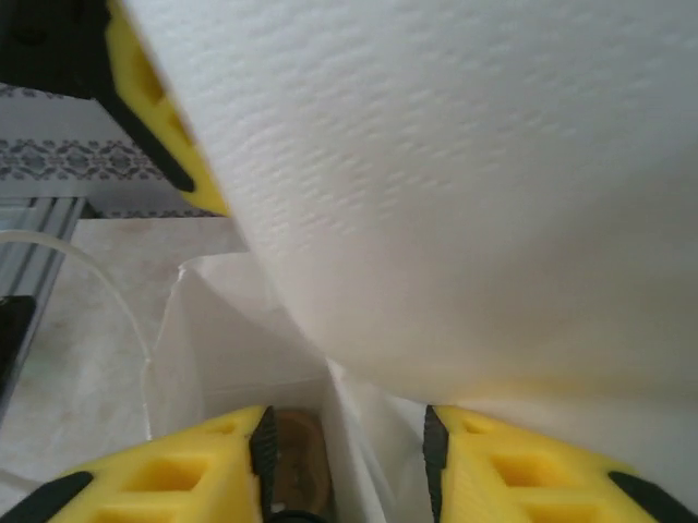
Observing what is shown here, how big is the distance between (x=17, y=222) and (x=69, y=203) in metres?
0.075

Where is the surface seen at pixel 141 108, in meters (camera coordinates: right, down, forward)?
(-0.046, -0.035, 0.094)

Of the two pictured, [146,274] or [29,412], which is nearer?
[29,412]

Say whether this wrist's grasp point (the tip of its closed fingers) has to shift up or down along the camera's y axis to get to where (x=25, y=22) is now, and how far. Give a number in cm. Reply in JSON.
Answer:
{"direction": "up", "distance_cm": 9.2}

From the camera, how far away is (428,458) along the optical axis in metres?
0.093

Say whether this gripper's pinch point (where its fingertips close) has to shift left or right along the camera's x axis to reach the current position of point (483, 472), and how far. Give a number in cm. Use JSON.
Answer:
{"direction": "right", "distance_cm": 1.9}

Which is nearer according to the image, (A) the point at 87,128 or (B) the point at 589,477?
(B) the point at 589,477

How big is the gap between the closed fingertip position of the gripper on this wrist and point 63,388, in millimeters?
501

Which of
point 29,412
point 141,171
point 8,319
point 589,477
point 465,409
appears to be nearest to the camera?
point 589,477

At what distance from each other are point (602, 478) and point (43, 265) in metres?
0.697

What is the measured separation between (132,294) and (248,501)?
1.875 feet

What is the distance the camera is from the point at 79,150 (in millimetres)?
636

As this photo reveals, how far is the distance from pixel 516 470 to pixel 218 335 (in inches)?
10.27

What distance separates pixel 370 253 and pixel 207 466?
4.3 centimetres

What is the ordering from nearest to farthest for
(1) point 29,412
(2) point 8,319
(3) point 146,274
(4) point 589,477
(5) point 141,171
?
1. (4) point 589,477
2. (1) point 29,412
3. (2) point 8,319
4. (3) point 146,274
5. (5) point 141,171

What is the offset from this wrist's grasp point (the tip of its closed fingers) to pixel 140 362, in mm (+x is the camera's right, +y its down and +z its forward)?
(-248, 78, 411)

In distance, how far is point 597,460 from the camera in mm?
67

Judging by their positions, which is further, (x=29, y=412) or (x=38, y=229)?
(x=38, y=229)

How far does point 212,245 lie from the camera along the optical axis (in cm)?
65.7

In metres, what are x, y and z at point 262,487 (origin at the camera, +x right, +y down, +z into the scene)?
(-0.017, 0.042, 0.081)

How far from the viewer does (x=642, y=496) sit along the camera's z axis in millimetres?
58

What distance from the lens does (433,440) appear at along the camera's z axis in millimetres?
86

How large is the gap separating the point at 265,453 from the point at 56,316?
571 mm

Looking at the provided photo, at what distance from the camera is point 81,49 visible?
0.099 m

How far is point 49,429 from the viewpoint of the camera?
438mm

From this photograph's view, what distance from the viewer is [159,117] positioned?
9.4cm

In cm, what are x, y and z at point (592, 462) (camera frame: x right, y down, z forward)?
(3.8, 3.1, 6.6)
